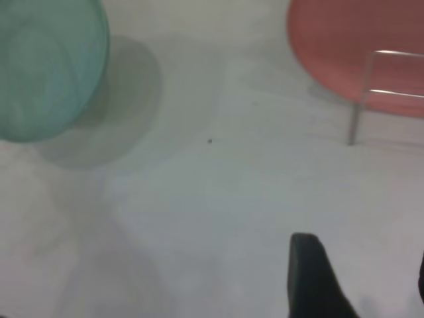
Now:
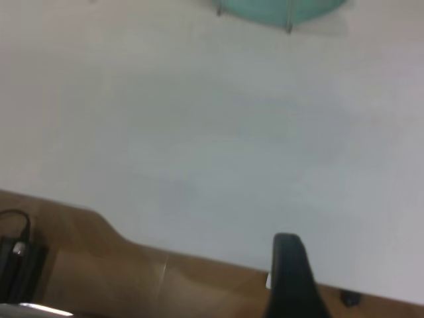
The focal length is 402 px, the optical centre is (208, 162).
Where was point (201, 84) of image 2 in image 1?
[329, 231]
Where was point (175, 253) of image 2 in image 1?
out of view
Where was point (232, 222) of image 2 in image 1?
out of view
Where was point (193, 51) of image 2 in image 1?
[315, 189]
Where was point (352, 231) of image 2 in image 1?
out of view
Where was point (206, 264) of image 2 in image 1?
out of view
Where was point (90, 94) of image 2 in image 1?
[204, 249]
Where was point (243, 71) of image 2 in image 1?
[382, 211]
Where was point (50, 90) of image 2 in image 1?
[165, 245]
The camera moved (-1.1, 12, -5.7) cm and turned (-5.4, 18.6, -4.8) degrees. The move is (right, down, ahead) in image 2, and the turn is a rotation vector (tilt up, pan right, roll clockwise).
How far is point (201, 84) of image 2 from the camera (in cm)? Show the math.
Match in image 1: (329, 231)
Lens distortion: small
With the camera's turn undone = (329, 231) rotated by (5.4, -18.6, 4.8) degrees = (190, 194)
Shift in y = 194 - 84 = 110 px
Pixels from centre = 194 - 162 = 32 px
Depth = (focal length * move down - pixels from centre * move ahead) / shift = (402 * 12 - 32 * (-5.7)) / 110 = (4824 - (-182.4)) / 110 = 5006.4 / 110 = 45.5 cm
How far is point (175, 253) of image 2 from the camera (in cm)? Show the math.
Match in image 1: out of view, so can't triangulate
Depth by eye ~ 40.1 cm
